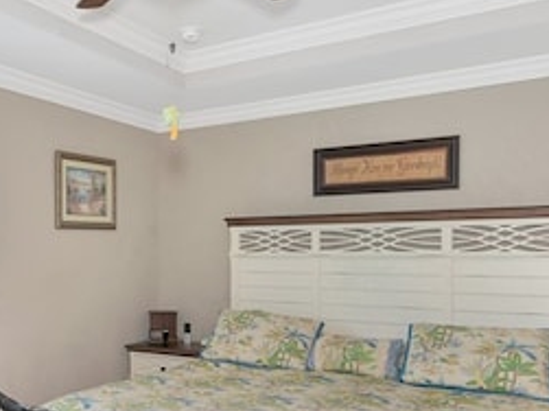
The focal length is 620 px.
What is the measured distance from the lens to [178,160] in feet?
16.4

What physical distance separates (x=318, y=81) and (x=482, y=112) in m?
0.97

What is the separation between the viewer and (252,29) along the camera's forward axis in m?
3.69

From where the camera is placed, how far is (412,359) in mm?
3580

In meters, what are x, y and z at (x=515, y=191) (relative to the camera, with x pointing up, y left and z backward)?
(0.06, -1.35, -4.10)

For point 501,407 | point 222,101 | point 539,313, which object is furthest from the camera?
point 222,101

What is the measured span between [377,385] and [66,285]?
204 cm

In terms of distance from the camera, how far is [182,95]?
169 inches

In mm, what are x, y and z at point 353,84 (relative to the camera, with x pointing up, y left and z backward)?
(762, -454, -4301)

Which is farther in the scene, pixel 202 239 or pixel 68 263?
pixel 202 239

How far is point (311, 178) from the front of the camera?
455cm

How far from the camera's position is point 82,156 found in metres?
4.18

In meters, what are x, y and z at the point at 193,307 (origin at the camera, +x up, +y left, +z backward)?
(-0.80, 0.65, -4.84)

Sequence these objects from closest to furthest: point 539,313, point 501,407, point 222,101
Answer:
point 501,407 < point 539,313 < point 222,101

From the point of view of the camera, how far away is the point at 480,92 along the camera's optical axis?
165 inches

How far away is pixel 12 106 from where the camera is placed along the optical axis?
3632mm

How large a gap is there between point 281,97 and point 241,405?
93.7 inches

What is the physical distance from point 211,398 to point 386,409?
2.57 ft

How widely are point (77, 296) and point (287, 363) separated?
4.89 feet

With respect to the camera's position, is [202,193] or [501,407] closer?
[501,407]

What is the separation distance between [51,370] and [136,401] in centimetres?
132

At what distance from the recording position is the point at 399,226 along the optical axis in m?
4.22

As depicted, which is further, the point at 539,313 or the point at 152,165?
the point at 152,165
